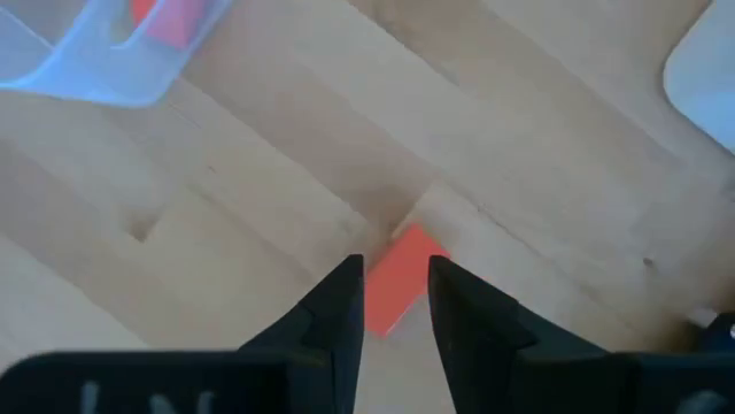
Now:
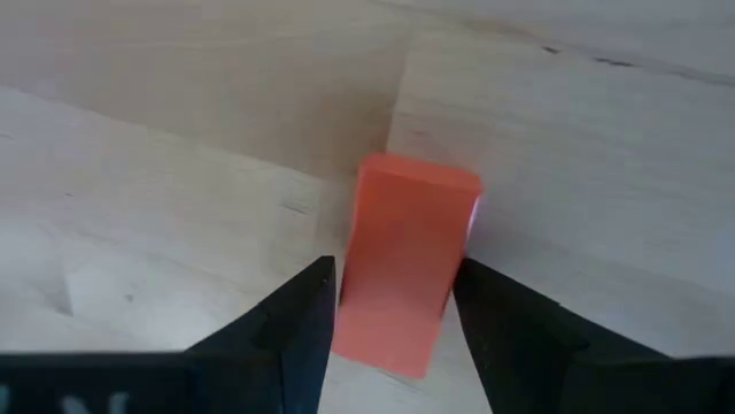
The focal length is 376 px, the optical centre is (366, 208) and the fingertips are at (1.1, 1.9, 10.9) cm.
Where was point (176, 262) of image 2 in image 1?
[255, 233]
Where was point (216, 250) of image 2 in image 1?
[287, 234]
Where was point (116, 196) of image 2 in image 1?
[245, 182]
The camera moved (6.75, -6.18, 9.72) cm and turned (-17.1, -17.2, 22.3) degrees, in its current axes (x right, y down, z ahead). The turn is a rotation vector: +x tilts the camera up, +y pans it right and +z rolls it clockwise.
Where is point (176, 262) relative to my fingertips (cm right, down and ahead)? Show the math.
Same point in image 1: (255, 233)
Lens distortion: small
Corrected for the turn = (255, 233) rotated by (17.1, 17.2, -22.3) degrees = (364, 141)
Parallax in x = 364 - 176 = 188 px
Pixels from centre = 364 - 366 = -2 px
Depth = (focal length * move right - pixels from centre * move ahead) / parallax = (376 * 6.75 - (-2) * 9.72) / 188 = (2538 - (-19.44)) / 188 = 2557.44 / 188 = 13.6 cm
Right of the camera = (x - centre x) * depth / focal length = (176 - 366) * 13.6 / 376 = -6.9 cm
Down from the camera = (y - centre y) * depth / focal length = (262 - 208) * 13.6 / 376 = 2.0 cm
Offset = (right, down, depth) - fingertips = (-6.9, 2.0, 13.6) - (1.1, 1.9, 10.9) = (-8.0, 0.1, 2.7) cm
Between the fingers? no
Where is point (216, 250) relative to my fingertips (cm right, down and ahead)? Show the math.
Same point in image 1: (287, 234)
Lens distortion: small
Corrected for the turn = (287, 234) rotated by (17.1, 17.2, -22.3) degrees = (393, 129)
Parallax in x = 393 - 216 = 177 px
Pixels from centre = 393 - 366 = 27 px
Depth = (focal length * move right - pixels from centre * move ahead) / parallax = (376 * 6.75 - 27 * 9.72) / 177 = (2538 - 262.44) / 177 = 2275.56 / 177 = 12.9 cm
Right of the camera = (x - centre x) * depth / focal length = (216 - 366) * 12.9 / 376 = -5.1 cm
Down from the camera = (y - centre y) * depth / focal length = (250 - 208) * 12.9 / 376 = 1.4 cm
Offset = (right, down, depth) - fingertips = (-5.1, 1.4, 12.9) - (1.1, 1.9, 10.9) = (-6.2, -0.5, 2.0) cm
Between the fingers? no
